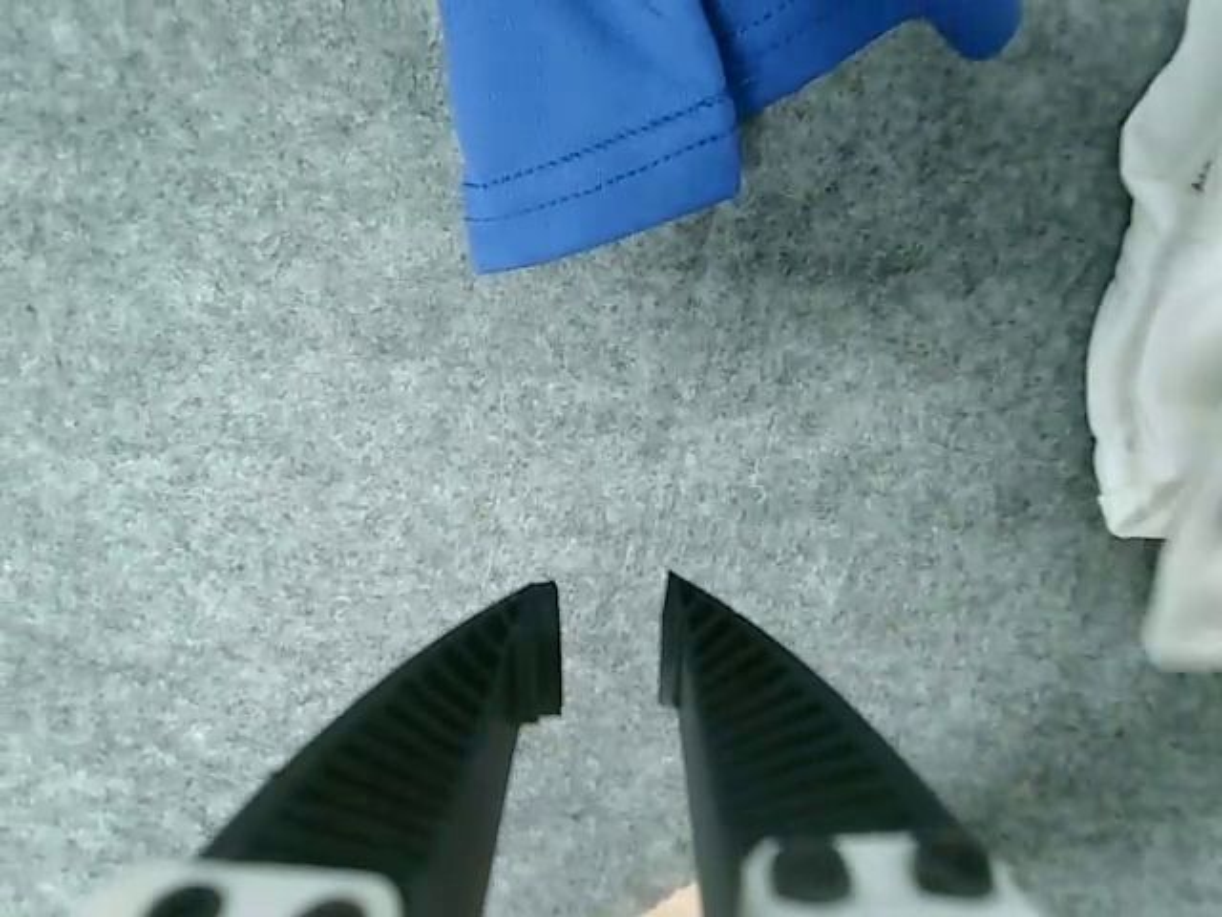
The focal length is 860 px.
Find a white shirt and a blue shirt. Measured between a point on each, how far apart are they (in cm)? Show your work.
White shirt: at (1165, 383), depth ≈ 17.6 cm
Blue shirt: at (594, 98), depth ≈ 15.8 cm
Gap across the image ≈ 12.6 cm
Depth gap = 17.6 − 15.8 = 1.8 cm
Distance = √(gap across the image² + depth gap²) = √(12.6² + 1.8²) = 12.7 cm
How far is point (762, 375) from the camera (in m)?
0.194
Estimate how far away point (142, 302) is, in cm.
19.2
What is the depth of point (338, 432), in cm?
20.0
